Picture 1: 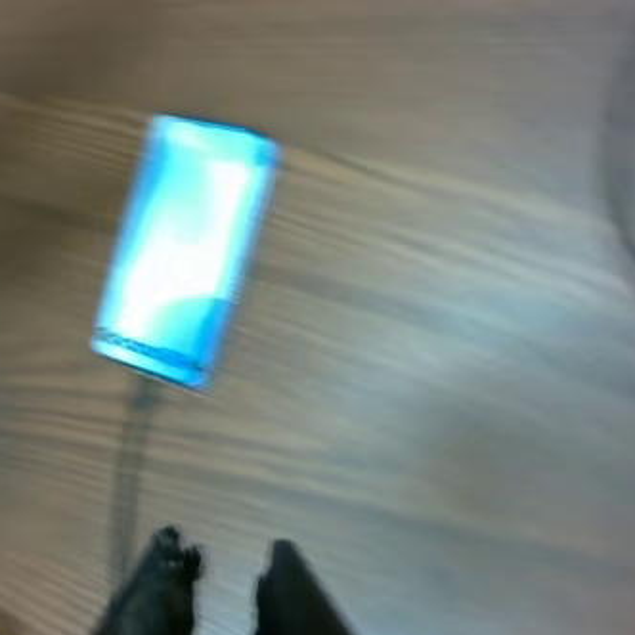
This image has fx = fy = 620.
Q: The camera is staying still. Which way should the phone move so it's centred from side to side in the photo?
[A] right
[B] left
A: [A]
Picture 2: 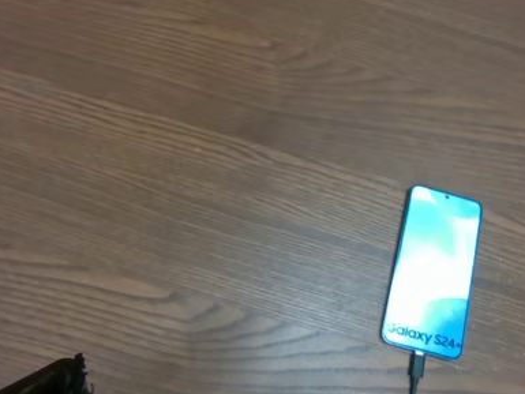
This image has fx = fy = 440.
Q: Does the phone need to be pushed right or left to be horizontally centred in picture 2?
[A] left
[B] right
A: [A]
